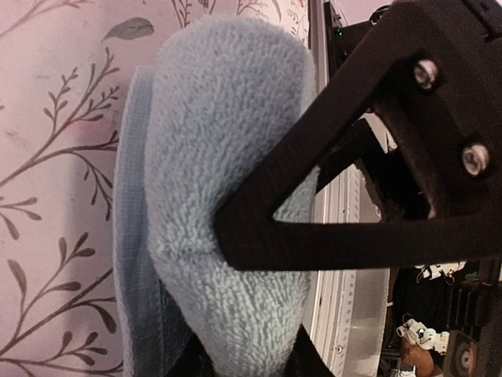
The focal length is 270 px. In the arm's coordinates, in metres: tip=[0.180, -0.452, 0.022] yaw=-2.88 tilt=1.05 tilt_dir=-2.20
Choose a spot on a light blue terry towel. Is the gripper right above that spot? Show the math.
Light blue terry towel: pixel (229, 84)
Going straight down, the gripper lands at: (202, 306)
Offset right in the image ≈ -0.033 m (as if seen from straight overhead; perspective puts the point's pixel right of the landing spot)
Offset up in the image ≈ 0.075 m
Image right, in the arm's axes = (cos(yaw), sin(yaw)) = (cos(-2.88), sin(-2.88)) = (-0.966, -0.259)
Image up, in the arm's axes = (-sin(yaw), cos(yaw)) = (0.259, -0.966)
Move = offset right * image right + offset up * image up = -0.033 * (-0.966, -0.259) + 0.075 * (0.259, -0.966) = (0.051, -0.064) m
New position = tip + move = (0.180, -0.452) + (0.051, -0.064) = (0.231, -0.516) m
Length of the move = sqrt(0.051^2 + (-0.064)^2) = 0.082 m
Lined up (within 0.02 m)? 0.082 >= 0.02, so no
